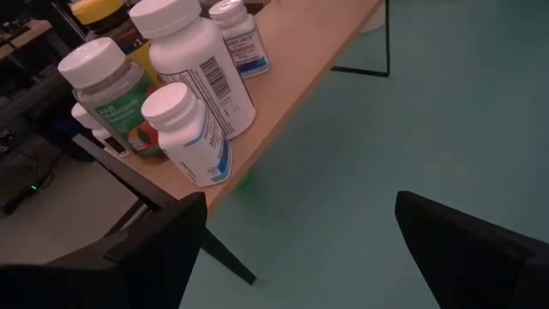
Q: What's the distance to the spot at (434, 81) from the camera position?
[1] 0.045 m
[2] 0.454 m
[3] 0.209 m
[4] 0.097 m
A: 2
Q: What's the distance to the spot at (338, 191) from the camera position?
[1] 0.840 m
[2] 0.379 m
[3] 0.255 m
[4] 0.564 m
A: 2
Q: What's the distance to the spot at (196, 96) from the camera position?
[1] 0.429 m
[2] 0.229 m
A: 2
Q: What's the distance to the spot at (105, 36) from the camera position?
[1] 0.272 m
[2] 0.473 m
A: 1
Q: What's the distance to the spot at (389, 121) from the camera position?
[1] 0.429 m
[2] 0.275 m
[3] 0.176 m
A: 1
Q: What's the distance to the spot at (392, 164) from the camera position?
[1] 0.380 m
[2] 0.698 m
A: 1
